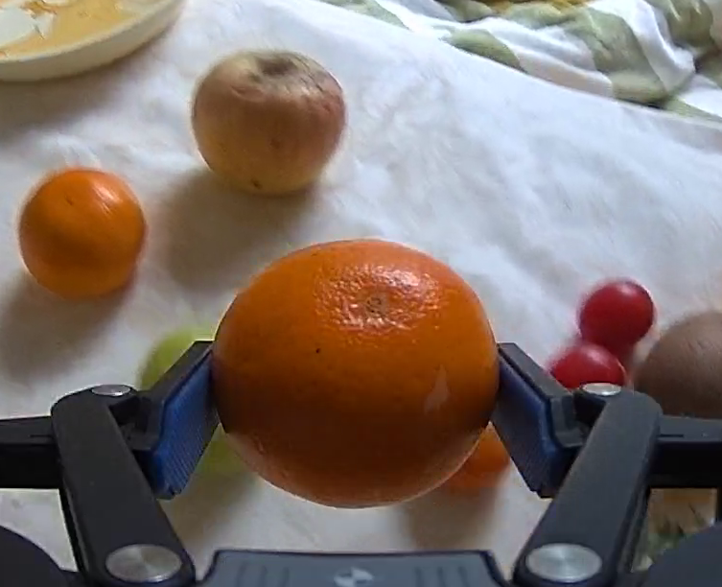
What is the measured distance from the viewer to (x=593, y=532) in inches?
2.61

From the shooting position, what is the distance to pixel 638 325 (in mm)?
267

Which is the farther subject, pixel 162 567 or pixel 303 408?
pixel 303 408

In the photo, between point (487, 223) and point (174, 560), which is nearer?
point (174, 560)

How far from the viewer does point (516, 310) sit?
0.296 metres

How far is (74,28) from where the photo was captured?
0.407 m

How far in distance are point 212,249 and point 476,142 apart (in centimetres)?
14.1

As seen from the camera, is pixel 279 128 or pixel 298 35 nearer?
pixel 279 128

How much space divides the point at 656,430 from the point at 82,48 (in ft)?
1.174

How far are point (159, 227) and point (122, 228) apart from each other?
4.2cm

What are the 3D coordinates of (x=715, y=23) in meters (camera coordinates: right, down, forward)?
(0.389, -0.279, 0.667)

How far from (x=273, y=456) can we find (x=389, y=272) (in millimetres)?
37

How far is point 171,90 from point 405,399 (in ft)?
1.036

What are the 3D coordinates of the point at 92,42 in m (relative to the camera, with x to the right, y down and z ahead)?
(-0.147, -0.133, 0.353)

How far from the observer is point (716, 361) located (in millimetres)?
237

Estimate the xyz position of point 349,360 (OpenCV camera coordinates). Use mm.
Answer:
(-2, 10, 113)

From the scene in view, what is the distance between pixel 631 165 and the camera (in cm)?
34.3

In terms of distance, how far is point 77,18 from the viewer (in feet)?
1.360

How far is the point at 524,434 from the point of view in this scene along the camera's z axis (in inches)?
4.29

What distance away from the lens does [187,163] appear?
13.56 inches

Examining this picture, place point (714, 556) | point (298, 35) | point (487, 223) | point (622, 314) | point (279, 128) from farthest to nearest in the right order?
point (298, 35) → point (487, 223) → point (279, 128) → point (622, 314) → point (714, 556)

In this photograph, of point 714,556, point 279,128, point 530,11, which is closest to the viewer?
point 714,556

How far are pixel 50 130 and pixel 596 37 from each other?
1.529 feet
